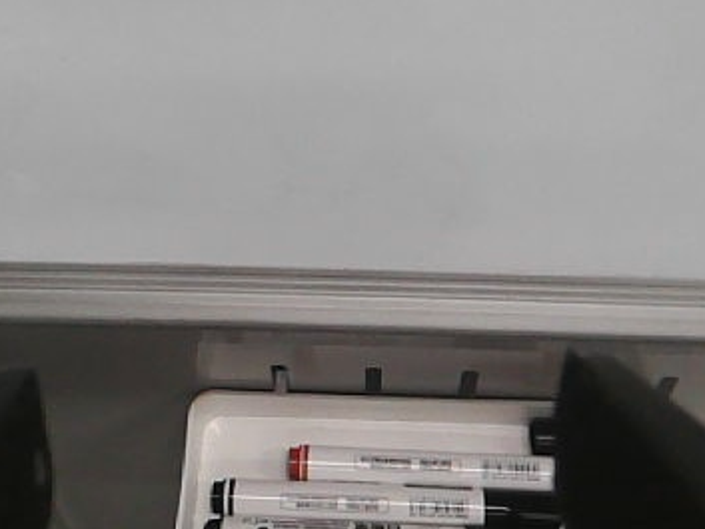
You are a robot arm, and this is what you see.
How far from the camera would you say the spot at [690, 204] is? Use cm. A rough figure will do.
29 cm

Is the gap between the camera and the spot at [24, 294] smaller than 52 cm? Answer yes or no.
yes

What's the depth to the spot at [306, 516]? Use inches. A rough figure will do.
16 in

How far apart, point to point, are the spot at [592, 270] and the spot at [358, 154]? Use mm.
77 mm

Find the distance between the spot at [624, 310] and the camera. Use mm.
296 mm

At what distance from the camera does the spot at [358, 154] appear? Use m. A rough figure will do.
0.28 m

